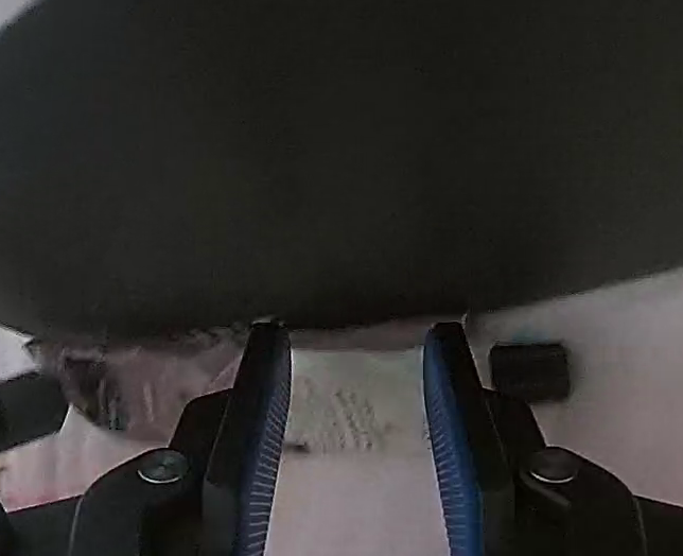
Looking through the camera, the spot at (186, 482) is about 8.0 centimetres away.
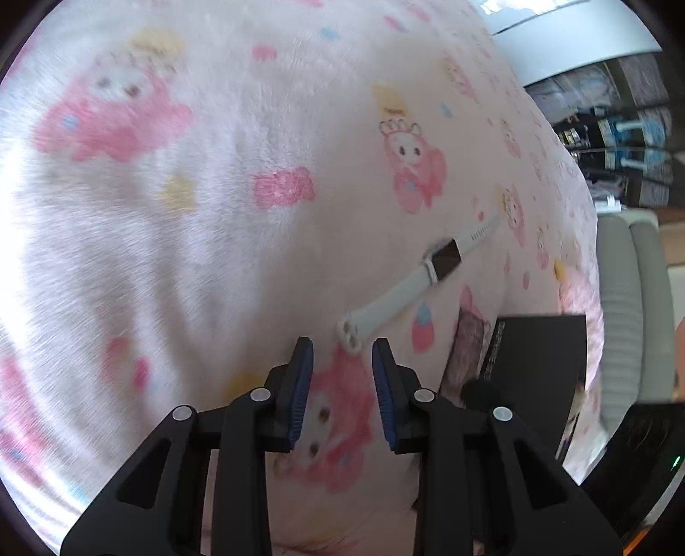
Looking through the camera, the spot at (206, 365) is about 8.8 centimetres away.
